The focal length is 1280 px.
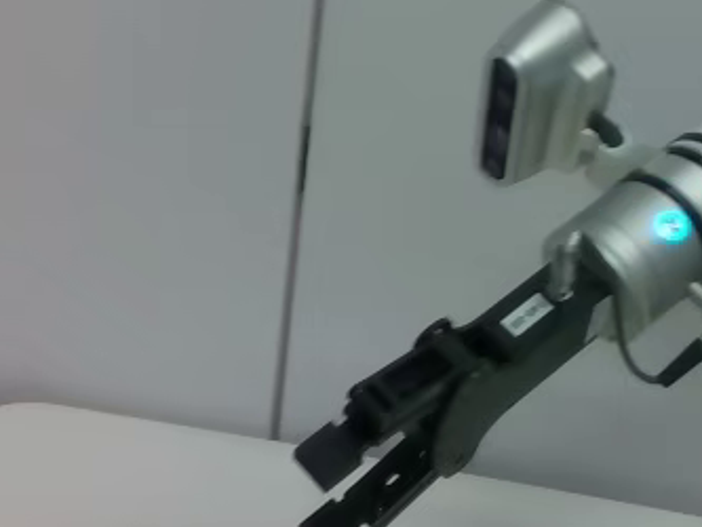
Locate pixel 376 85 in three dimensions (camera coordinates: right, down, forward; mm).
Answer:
(15, -109, 778)

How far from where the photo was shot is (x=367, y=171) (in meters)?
0.790

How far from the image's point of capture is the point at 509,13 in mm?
753

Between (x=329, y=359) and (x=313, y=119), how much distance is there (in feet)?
0.500

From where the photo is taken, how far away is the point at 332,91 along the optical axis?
785 mm

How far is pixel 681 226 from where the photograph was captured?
56.8 cm

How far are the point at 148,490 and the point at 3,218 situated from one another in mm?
227

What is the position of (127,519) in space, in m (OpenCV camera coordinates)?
(-0.115, 0.132, 0.679)

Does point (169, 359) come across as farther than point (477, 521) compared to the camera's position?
Yes

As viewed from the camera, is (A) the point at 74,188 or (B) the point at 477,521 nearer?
(B) the point at 477,521

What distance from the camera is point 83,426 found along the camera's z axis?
2.658 feet

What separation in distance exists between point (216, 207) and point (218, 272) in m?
0.042

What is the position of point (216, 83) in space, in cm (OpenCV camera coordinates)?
(-8.3, -11.2, 79.8)

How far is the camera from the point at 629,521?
73.8 centimetres

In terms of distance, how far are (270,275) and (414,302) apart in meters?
0.093

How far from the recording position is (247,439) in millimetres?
816

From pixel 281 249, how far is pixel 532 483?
21.3 cm

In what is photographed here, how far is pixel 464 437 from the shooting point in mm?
559

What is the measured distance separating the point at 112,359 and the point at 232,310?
88 mm

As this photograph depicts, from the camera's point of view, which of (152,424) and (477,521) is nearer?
(477,521)

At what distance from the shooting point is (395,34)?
0.769 metres
